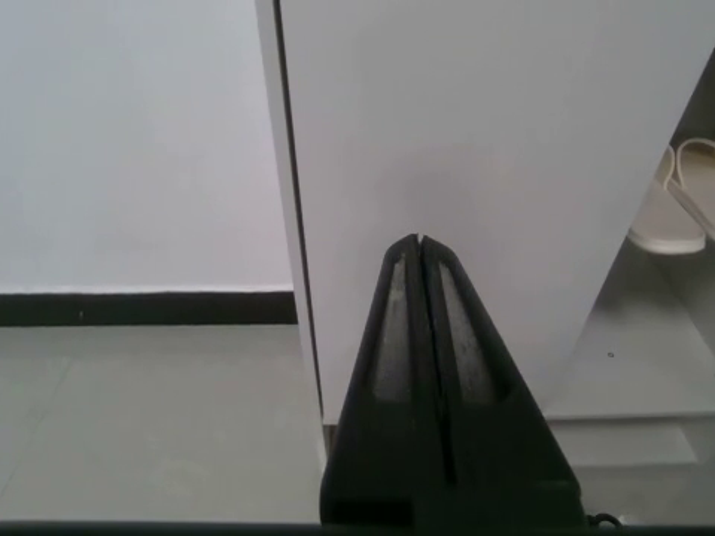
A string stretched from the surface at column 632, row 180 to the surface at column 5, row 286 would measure 86.0cm.
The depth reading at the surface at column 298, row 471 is 64.1cm.
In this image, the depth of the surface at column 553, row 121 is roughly 28.6cm.
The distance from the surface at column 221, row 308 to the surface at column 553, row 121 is 62.1cm.
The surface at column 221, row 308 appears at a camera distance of 78.8cm.
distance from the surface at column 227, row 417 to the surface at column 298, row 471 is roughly 13.2cm
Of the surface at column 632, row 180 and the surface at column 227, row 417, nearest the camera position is the surface at column 632, row 180.
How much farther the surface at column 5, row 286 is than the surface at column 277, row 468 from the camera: 12.8cm.
